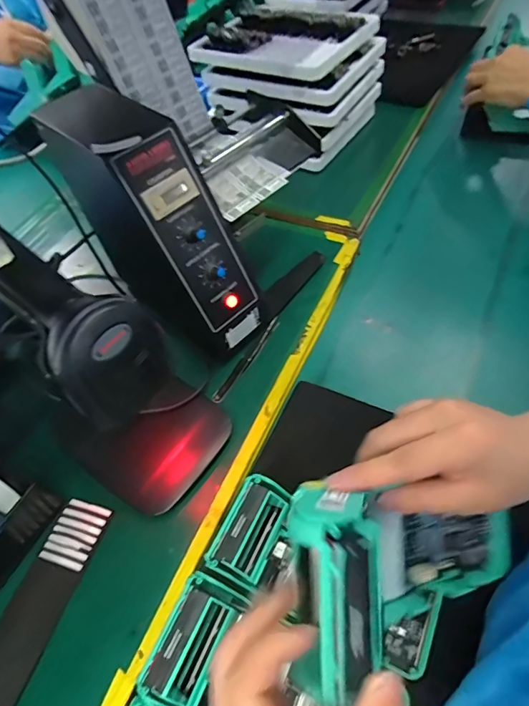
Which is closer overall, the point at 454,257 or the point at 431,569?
the point at 431,569

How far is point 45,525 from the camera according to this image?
39.4cm

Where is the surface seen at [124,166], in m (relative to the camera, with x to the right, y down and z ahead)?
(-0.109, -0.145, 0.337)

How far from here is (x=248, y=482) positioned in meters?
0.34

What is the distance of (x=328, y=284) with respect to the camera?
0.53 m

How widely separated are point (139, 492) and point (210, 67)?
58.0 cm

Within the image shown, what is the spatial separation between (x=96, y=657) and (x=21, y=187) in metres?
0.67

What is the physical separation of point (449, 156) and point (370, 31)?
0.20 meters

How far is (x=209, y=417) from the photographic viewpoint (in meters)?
0.42

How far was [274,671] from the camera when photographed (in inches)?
6.21

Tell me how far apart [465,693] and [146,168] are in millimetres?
425

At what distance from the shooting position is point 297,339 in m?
0.49

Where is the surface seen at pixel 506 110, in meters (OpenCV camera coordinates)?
(0.360, -0.360, 0.622)

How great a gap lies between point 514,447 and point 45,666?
374 mm

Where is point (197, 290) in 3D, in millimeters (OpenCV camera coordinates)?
(-62, -59, 403)

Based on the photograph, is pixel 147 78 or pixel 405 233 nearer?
pixel 147 78

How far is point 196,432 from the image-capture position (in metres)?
0.41

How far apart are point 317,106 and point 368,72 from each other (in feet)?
0.38

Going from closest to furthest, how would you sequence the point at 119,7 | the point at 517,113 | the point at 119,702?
1. the point at 119,702
2. the point at 119,7
3. the point at 517,113

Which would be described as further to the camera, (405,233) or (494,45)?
(494,45)

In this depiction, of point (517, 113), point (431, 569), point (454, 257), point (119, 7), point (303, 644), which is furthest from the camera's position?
point (517, 113)

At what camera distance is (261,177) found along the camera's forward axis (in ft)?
1.40

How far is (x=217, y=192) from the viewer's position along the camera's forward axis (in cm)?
41.4
